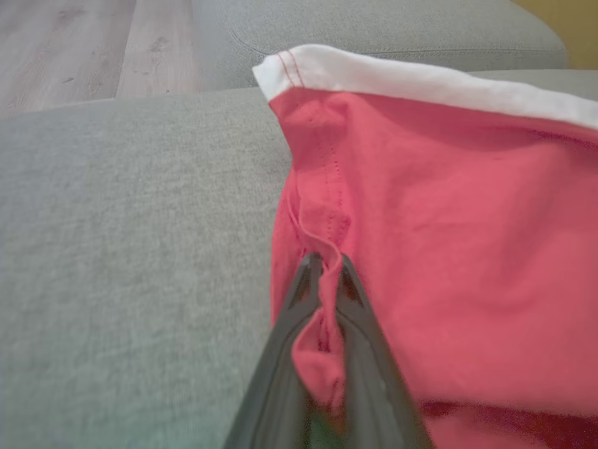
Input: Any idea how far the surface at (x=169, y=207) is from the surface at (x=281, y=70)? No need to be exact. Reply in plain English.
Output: Measured in 3D, the distance from the surface at (x=169, y=207) to the surface at (x=281, y=70) is 0.07 m.
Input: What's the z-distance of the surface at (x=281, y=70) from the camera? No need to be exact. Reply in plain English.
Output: The distance between the lens and the surface at (x=281, y=70) is 0.13 m.
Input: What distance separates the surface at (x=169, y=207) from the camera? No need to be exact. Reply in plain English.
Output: The range from the camera to the surface at (x=169, y=207) is 0.13 m.
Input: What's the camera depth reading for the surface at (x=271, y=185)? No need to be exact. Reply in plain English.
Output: Looking through the camera, the surface at (x=271, y=185) is about 0.13 m away.
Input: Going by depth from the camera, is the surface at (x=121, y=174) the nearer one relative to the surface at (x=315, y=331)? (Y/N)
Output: N
